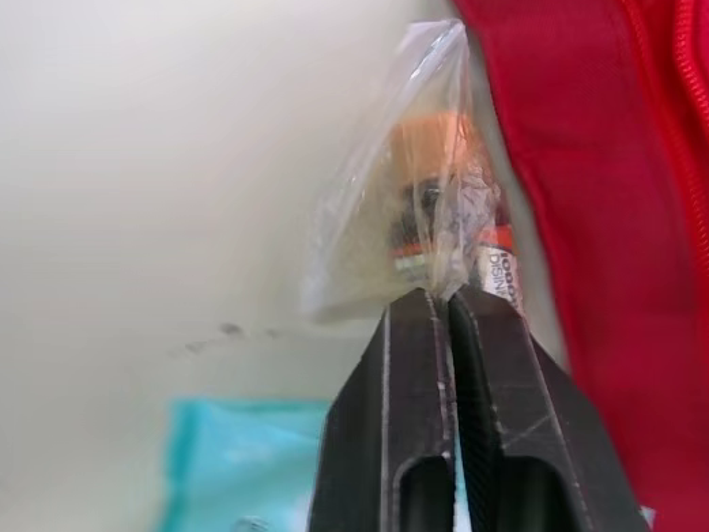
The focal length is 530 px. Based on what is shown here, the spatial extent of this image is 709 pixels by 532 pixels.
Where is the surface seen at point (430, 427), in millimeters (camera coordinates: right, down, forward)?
(9, 18, 60)

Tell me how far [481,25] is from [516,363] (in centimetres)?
9.4

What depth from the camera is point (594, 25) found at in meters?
0.122

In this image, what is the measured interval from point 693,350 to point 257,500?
98 millimetres

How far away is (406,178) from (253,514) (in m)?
0.075

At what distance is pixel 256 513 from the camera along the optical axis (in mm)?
107

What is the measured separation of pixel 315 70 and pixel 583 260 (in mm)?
76

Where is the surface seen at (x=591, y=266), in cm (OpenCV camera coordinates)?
(5.5, 0.0, 12.1)

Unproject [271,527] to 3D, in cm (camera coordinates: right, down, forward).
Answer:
(-1.7, 5.3, 10.7)

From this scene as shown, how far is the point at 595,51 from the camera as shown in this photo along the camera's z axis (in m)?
0.122

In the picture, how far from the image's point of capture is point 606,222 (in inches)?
4.73

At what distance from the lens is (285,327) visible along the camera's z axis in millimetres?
113

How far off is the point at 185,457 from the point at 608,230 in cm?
10.5

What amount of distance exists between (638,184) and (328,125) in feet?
0.237

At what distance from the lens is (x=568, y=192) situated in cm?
12.3

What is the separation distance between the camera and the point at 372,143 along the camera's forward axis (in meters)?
0.113

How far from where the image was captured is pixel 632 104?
0.120 m

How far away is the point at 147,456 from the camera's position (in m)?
0.108
